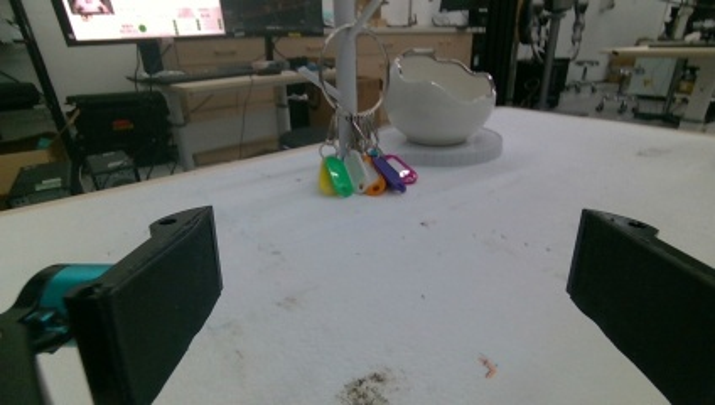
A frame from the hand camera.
The depth of the point at (161, 53) is 1.6 m.
The depth of the point at (44, 184) is 1.3 m.
The depth of the point at (671, 73) is 2.8 m.
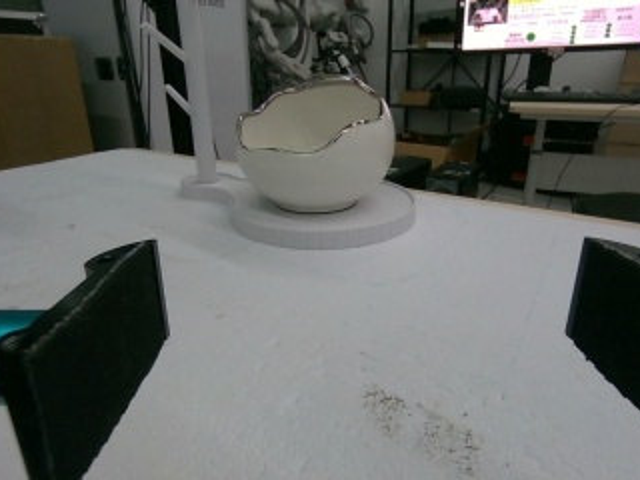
The depth of the point at (273, 339) is 0.2 m.
The depth of the point at (41, 209) is 0.4 m.
The depth of the point at (325, 207) is 0.3 m.
